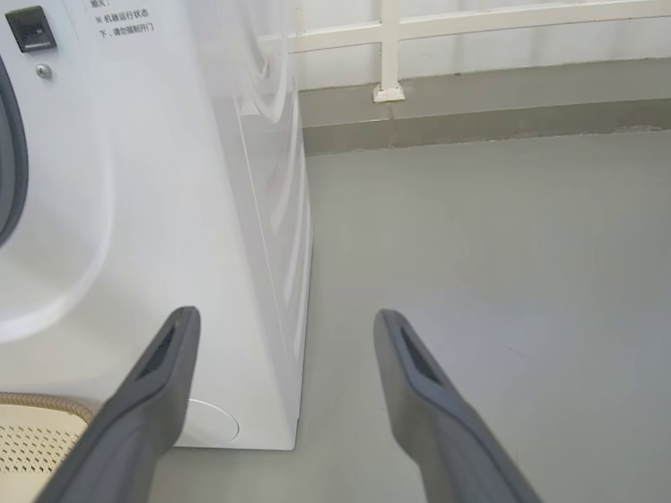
[request] Estimate how far from the lens the surface at (591, 118) is.
[reply] 92.3 cm
[request] Given the white railing @ (507, 16) and the surface at (507, 384), return the one closer to the camera.
[reply] the surface at (507, 384)
[request] is the camera less than 40 cm away from the surface at (567, 122)
[reply] nope
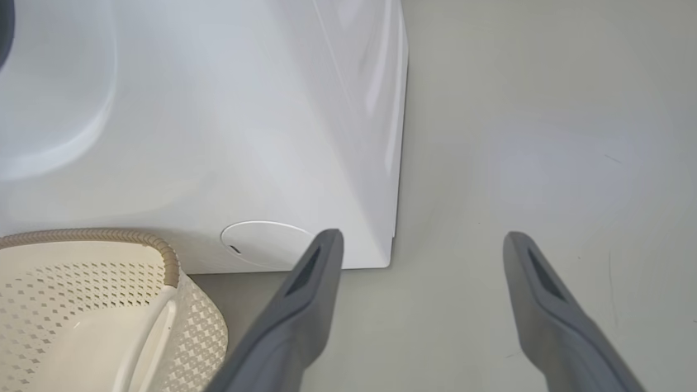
[request] Estimate how far from the lens the surface at (283, 21) is.
[reply] 20.7 cm
[request] Given the round service cap @ (266, 244) and the surface at (678, 9), return the one closer to the camera.
[reply] the round service cap @ (266, 244)
[request] is the camera less than 50 cm away from the surface at (220, 29)
[reply] yep
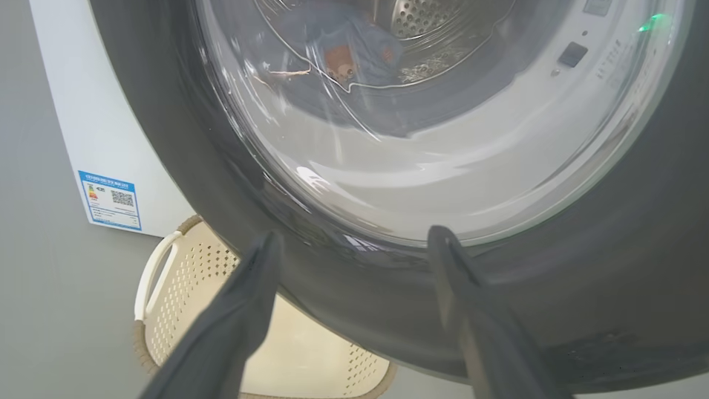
[request] Estimate how far from the lens the surface at (51, 204) is.
[reply] 52.2 cm
[request] Given the surface at (142, 342) and the surface at (110, 397), return the one closer to the camera.
[reply] the surface at (142, 342)
[request] is the camera less than 15 cm away from the surface at (77, 11)
[reply] nope
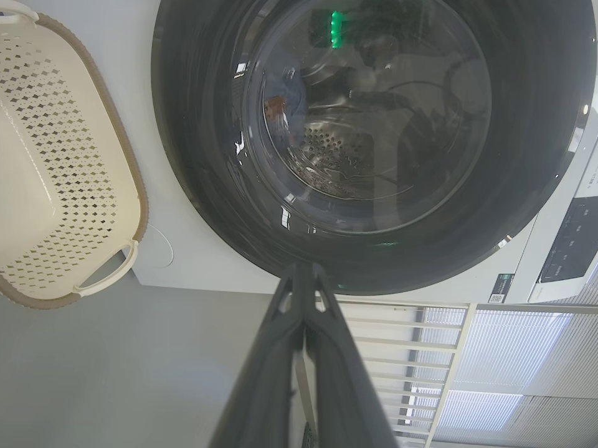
[request] Estimate how far from the lens the dark control panel @ (580, 239) is.
[reply] 39.4 cm
[request] Given the surface at (170, 340) and the surface at (263, 99), return the one closer to the camera.
[reply] the surface at (263, 99)
[request] is the camera less than 19 cm away from the surface at (187, 116)
[reply] nope
